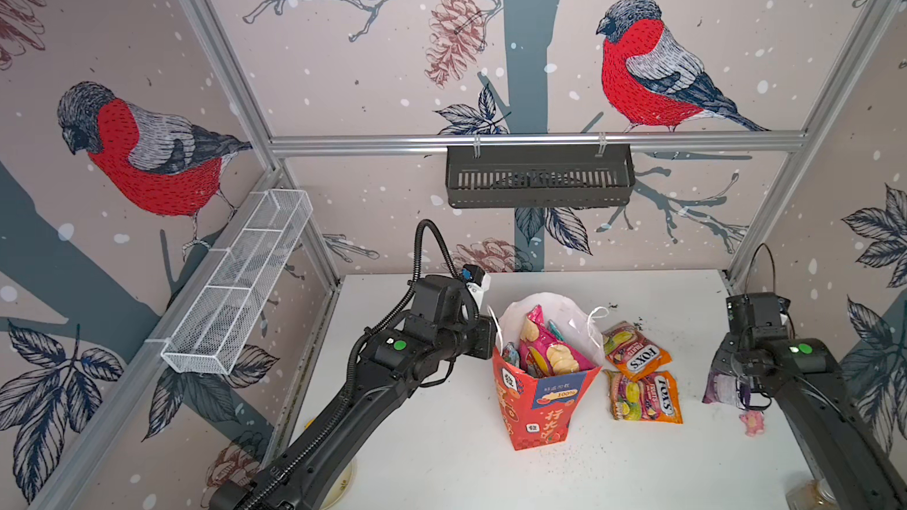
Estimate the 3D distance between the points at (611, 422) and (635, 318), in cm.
32.0
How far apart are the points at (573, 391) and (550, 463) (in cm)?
21.3
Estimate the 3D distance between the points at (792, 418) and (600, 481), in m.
0.412
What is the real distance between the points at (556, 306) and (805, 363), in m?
0.442
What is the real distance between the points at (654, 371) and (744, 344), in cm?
41.1
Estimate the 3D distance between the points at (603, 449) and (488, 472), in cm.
24.9
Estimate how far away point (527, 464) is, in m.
0.888
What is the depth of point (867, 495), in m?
0.417
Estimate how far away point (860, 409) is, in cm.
81.3
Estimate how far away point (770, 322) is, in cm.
58.6
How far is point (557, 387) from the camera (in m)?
0.742
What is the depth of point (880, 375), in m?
0.761
